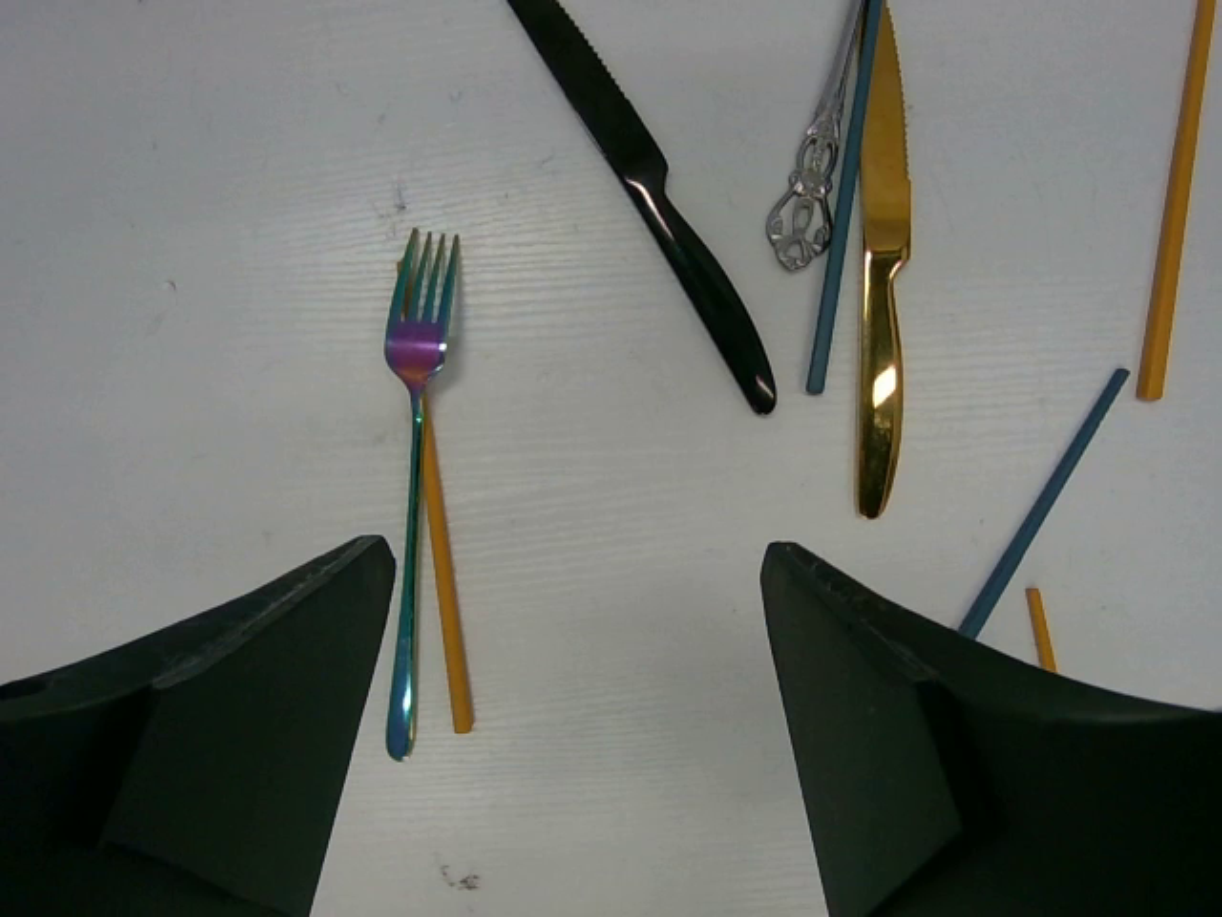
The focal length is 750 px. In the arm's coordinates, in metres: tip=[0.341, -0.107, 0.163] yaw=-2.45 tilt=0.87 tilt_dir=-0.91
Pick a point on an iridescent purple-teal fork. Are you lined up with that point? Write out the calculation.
Iridescent purple-teal fork: pixel (417, 325)
Going straight down, the gripper lands at: (578, 508)
Gap right in the picture ≈ -0.061 m
Gap up in the picture ≈ 0.070 m
Picture right, in the arm's axes = (cos(yaw), sin(yaw)) = (cos(-2.45), sin(-2.45)) = (-0.770, -0.638)
Picture up, in the arm's axes = (-sin(yaw), cos(yaw)) = (0.638, -0.770)
Move = gap right · picture right + gap up · picture up = -0.061 · (-0.770, -0.638) + 0.070 · (0.638, -0.770) = (0.092, -0.015) m
New position = tip + move = (0.341, -0.107) + (0.092, -0.015) = (0.433, -0.122) m
Length of the move = √(0.092² + (-0.015)²) = 0.093 m
Lined up (within 0.02 m)? 0.093 ≥ 0.02, so no
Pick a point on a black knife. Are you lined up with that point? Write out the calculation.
Black knife: pixel (617, 128)
Going straight down, the gripper lands at: (578, 508)
Gap right in the picture ≈ 0.014 m
Gap up in the picture ≈ 0.145 m
Picture right, in the arm's axes = (cos(yaw), sin(yaw)) = (cos(-2.45), sin(-2.45)) = (-0.770, -0.638)
Picture up, in the arm's axes = (-sin(yaw), cos(yaw)) = (0.638, -0.770)
Move = gap right · picture right + gap up · picture up = 0.014 · (-0.770, -0.638) + 0.145 · (0.638, -0.770) = (0.082, -0.121) m
New position = tip + move = (0.341, -0.107) + (0.082, -0.121) = (0.423, -0.228) m
Length of the move = √(0.082² + (-0.121)²) = 0.146 m
Lined up (within 0.02 m)? 0.146 ≥ 0.02, so no
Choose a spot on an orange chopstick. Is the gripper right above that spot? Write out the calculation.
Orange chopstick: pixel (1156, 352)
Going straight down, the gripper lands at: (578, 508)
Gap right in the picture ≈ 0.227 m
Gap up in the picture ≈ 0.063 m
Picture right, in the arm's axes = (cos(yaw), sin(yaw)) = (cos(-2.45), sin(-2.45)) = (-0.770, -0.638)
Picture up, in the arm's axes = (-sin(yaw), cos(yaw)) = (0.638, -0.770)
Move = gap right · picture right + gap up · picture up = 0.227 · (-0.770, -0.638) + 0.063 · (0.638, -0.770) = (-0.135, -0.193) m
New position = tip + move = (0.341, -0.107) + (-0.135, -0.193) = (0.206, -0.300) m
Length of the move = √((-0.135)² + (-0.193)²) = 0.236 m
Lined up (within 0.02 m)? 0.236 ≥ 0.02, so no
